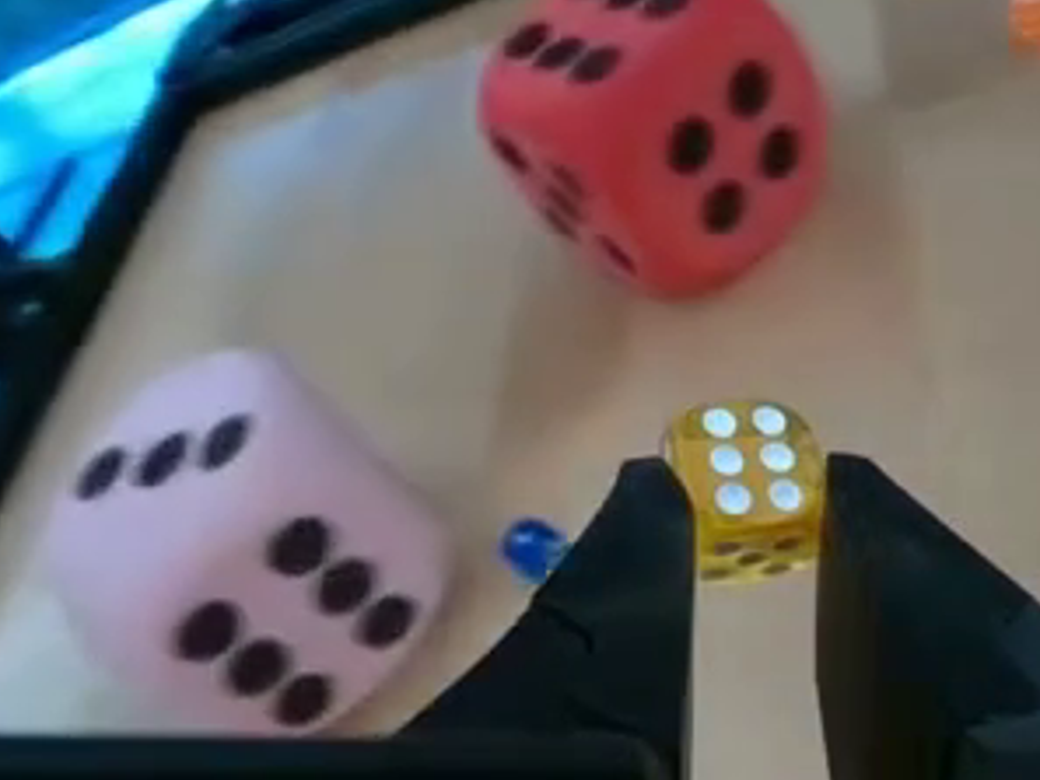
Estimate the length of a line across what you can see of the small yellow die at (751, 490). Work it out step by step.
True size ≈ 1.7 cm
Opposite edges: (733, 403), (769, 571)
Apparent size = √((769 - 733)² + (571 - 403)²) = 172 px
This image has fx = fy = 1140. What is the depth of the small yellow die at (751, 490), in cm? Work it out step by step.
Distance from the camera = focal length · true size / apparent size = 1140 · 1.7 / 172 = 11.3 cm
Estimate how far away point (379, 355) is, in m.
0.407
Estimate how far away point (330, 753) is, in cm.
3.6
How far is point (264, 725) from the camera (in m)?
0.285
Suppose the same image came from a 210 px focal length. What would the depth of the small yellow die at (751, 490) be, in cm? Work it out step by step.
Distance from the camera = focal length · true size / apparent size = 210 · 1.7 / 172 = 2.1 cm
